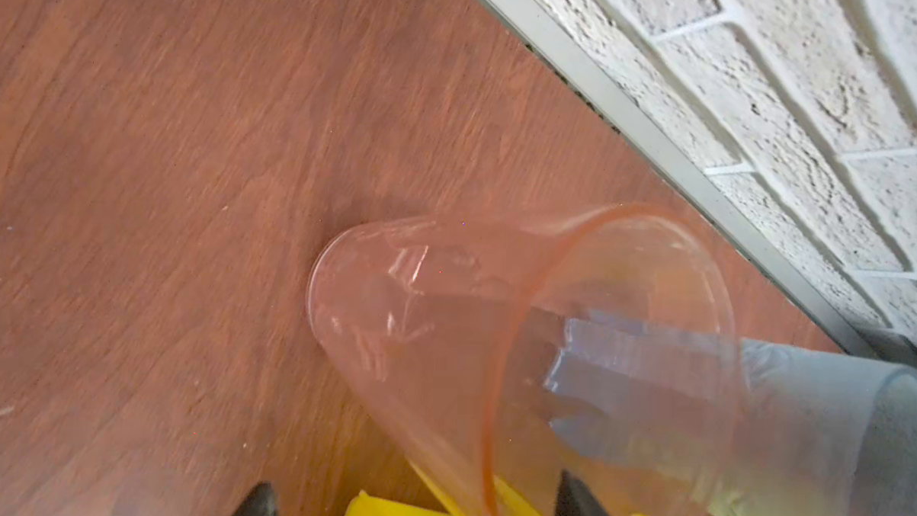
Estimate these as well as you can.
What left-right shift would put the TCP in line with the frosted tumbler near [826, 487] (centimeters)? right: 13.7 centimeters
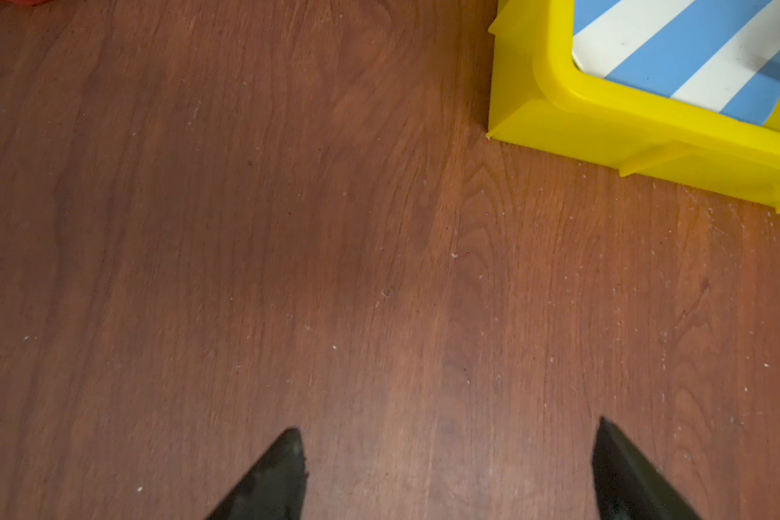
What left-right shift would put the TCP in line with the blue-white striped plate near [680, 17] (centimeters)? right: 15.1 centimeters
